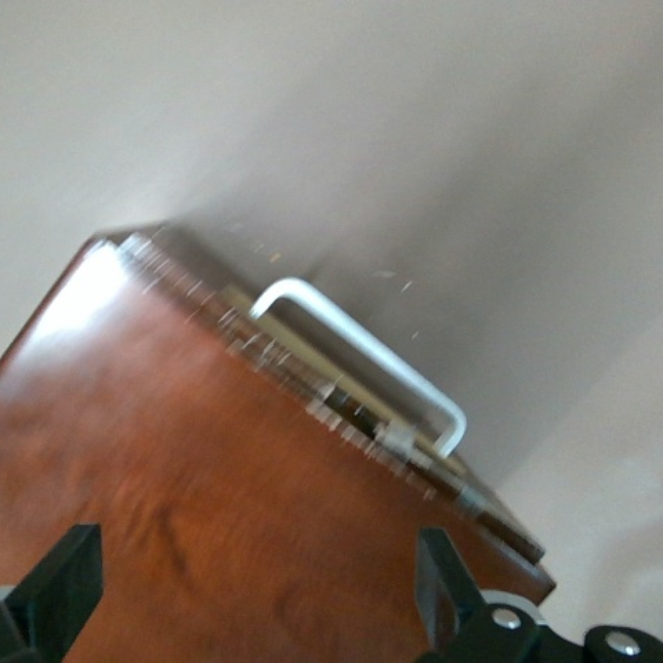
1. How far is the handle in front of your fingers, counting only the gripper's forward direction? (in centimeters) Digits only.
18.0
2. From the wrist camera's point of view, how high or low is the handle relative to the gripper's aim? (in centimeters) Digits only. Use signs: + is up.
+7.6
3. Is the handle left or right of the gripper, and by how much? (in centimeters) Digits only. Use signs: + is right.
+1.2
